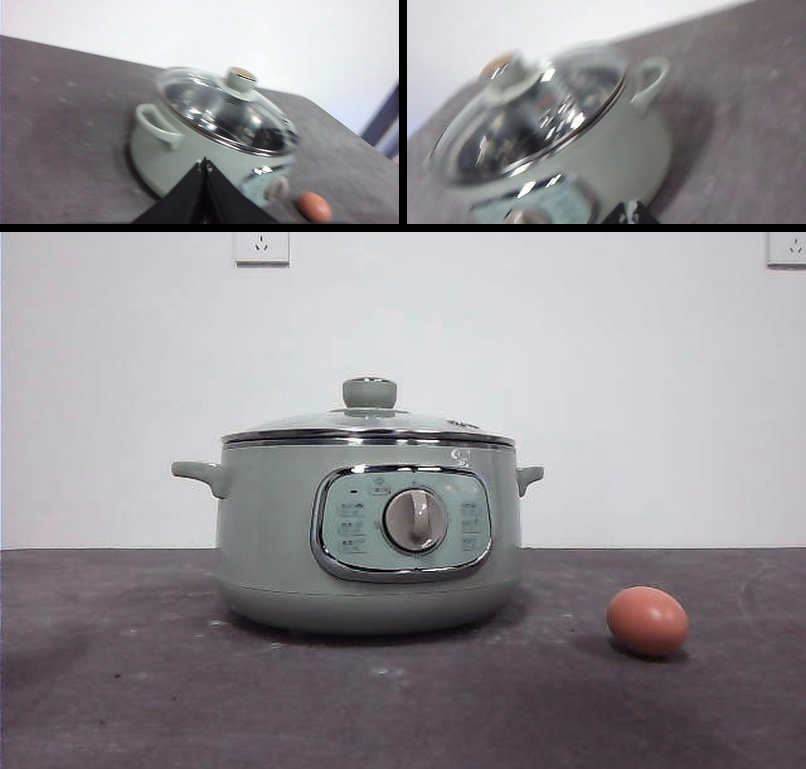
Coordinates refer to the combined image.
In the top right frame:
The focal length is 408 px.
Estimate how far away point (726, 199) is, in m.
0.409
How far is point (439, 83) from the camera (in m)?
1.158
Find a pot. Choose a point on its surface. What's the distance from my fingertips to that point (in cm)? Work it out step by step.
Where the fingertips would meet: pixel (629, 212), depth ≈ 13.4 cm
Pot: pixel (579, 163), depth ≈ 35.7 cm
Ahead = object depth − fingertip depth = 35.7 − 13.4 = 22.3 cm
Right of the fingertips ≈ -4.5 cm
Down from the fingertips ≈ 0.0 cm
Distance = √(ahead² + right² + down²) = √(22.3² + (-4.5)² + 0.0²) = 22.7 cm
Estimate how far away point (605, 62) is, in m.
0.474
